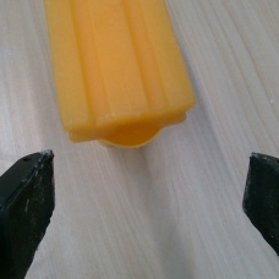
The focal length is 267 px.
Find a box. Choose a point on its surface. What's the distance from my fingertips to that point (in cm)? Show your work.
Where the fingertips would meet: pixel (144, 162), depth ≈ 11.2 cm
Box: pixel (119, 67), depth ≈ 14.3 cm
Forward = object depth - fingertip depth = 14.3 - 11.2 = 3.1 cm
Right of the fingertips ≈ -1.1 cm
Down from the fingertips ≈ -4.9 cm
Distance = sqrt(forward^2 + right^2 + down^2) = sqrt(3.1^2 + (-1.1)^2 + (-4.9)^2) = 5.9 cm
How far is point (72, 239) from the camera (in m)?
0.203
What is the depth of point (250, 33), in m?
0.251
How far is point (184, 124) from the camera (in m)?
0.227
